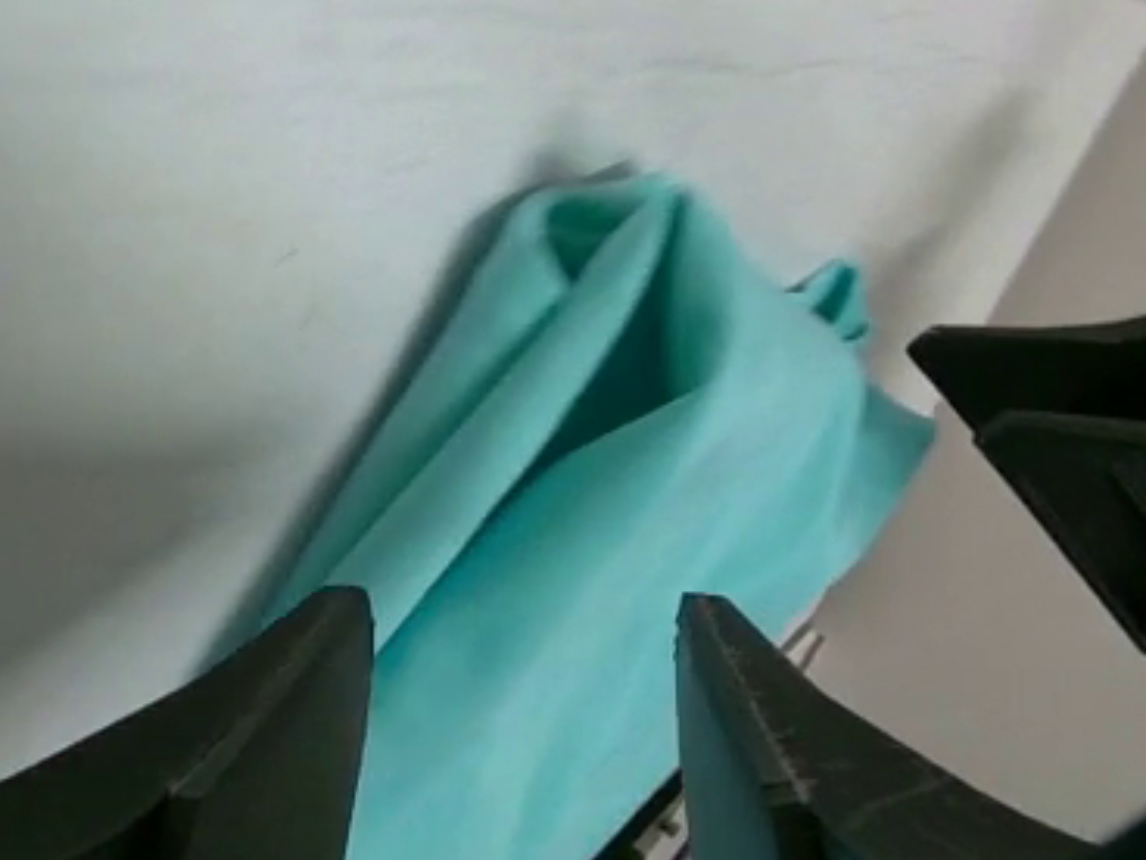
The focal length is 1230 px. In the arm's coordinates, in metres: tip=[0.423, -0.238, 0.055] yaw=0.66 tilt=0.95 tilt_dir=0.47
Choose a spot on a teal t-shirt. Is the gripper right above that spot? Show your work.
Teal t-shirt: pixel (587, 468)
Where the gripper would land: (285, 457)
Error right in the picture ≈ 0.042 m
Error up in the picture ≈ -0.042 m
Picture right, in the arm's axes = (cos(yaw), sin(yaw)) = (cos(0.66), sin(0.66)) = (0.790, 0.613)
Picture up, in the arm's axes = (-sin(yaw), cos(yaw)) = (-0.613, 0.790)
Move = error right × picture right + error up × picture up = 0.042 × (0.790, 0.613) + (-0.042) × (-0.613, 0.790) = (0.059, -0.007) m
Goal = tip + move = (0.423, -0.238) + (0.059, -0.007) = (0.482, -0.245) m
Length of the move = √(0.059² + (-0.007)²) = 0.059 m
Lined up (within 0.02 m)? 0.059 ≥ 0.02, so no
